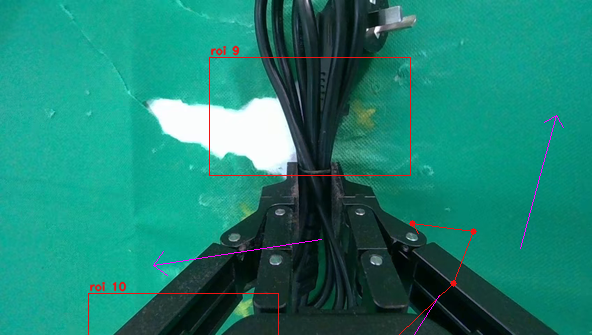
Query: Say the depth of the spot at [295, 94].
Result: roughly 0.130m
